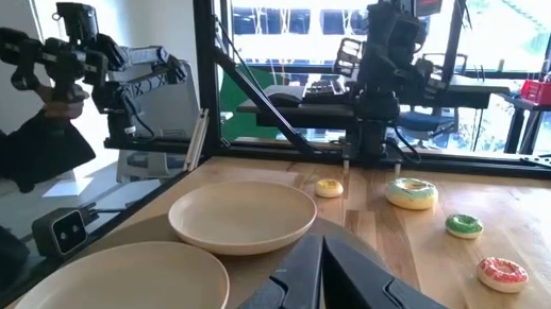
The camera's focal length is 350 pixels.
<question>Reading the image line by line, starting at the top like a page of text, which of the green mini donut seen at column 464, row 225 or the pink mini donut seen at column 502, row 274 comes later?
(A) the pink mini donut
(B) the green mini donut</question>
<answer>A</answer>
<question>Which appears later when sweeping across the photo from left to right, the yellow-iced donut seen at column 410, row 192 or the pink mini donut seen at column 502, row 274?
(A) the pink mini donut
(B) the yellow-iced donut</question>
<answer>A</answer>
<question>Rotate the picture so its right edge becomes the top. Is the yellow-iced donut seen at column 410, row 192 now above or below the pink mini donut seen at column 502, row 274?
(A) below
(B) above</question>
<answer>A</answer>
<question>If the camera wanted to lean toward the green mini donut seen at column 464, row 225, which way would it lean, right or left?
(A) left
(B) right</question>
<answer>B</answer>
